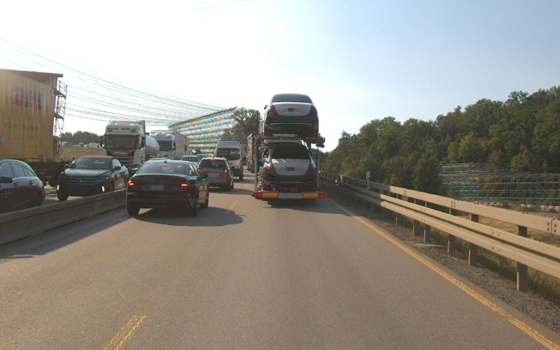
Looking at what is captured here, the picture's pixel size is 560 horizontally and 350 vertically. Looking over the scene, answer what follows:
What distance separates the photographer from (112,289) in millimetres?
7498

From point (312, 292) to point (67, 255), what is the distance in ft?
15.4

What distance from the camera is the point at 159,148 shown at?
54236 millimetres

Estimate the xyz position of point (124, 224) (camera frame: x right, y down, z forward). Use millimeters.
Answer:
(-3641, 1090, 14818)

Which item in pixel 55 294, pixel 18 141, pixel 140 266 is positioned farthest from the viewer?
pixel 18 141

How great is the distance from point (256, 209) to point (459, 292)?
41.5ft

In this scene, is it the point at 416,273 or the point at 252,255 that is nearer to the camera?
the point at 416,273

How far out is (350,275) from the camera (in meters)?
8.41

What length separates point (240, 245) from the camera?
11337mm

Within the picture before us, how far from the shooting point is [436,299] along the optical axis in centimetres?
712

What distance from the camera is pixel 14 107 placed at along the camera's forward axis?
2024cm

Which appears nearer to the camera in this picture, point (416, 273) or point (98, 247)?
point (416, 273)

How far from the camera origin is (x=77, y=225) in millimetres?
14351

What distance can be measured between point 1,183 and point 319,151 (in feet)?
44.1

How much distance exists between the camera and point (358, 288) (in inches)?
297

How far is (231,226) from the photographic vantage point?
48.1ft

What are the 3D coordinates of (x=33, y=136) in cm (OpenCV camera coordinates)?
(-853, -126, 2189)

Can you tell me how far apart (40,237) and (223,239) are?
3.52 m

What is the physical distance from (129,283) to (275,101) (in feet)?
46.1

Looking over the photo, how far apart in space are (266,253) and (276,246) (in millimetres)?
925

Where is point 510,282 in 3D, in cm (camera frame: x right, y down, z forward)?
(316, 140, 858)

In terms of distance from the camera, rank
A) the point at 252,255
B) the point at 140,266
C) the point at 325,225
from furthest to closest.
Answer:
the point at 325,225 > the point at 252,255 > the point at 140,266
